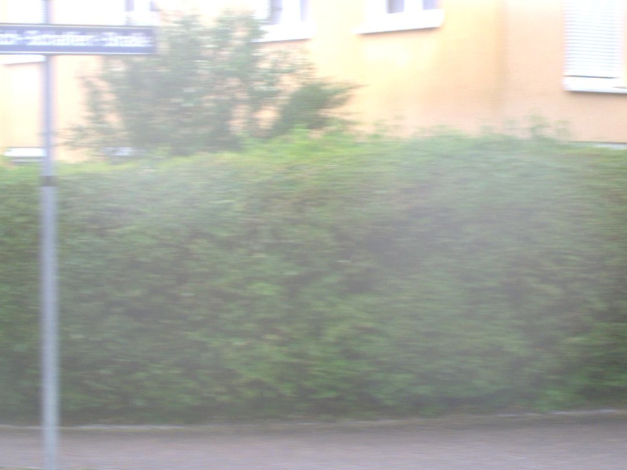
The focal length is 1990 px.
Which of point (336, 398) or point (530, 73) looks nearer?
point (336, 398)

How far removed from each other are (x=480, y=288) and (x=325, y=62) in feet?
20.6

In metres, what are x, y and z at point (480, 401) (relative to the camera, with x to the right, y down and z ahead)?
(1.29, 1.28, 15.39)

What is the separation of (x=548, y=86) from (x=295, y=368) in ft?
23.3

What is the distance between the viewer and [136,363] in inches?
639

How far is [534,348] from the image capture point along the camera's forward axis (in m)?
15.0

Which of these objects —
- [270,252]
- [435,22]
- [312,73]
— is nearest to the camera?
[270,252]

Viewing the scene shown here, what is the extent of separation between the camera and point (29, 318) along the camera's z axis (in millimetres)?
16882

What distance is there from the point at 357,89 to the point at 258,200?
311 inches

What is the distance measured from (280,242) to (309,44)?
913cm

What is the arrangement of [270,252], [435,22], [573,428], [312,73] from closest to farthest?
[573,428] → [270,252] → [312,73] → [435,22]

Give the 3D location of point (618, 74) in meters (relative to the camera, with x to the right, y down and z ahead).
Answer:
(3.40, -1.78, 22.37)

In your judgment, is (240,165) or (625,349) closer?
(625,349)

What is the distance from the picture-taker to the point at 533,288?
14920mm

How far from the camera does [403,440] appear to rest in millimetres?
14287

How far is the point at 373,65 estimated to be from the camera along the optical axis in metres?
23.2

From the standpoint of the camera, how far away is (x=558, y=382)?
1550 cm

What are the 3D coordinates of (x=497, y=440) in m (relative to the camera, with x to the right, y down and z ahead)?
(1.28, 1.42, 13.87)

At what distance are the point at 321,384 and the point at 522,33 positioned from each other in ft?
23.1

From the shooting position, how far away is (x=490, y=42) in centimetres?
2155

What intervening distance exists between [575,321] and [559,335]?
6.5 inches

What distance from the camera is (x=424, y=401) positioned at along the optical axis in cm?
1556

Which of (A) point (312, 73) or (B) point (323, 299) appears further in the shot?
(A) point (312, 73)
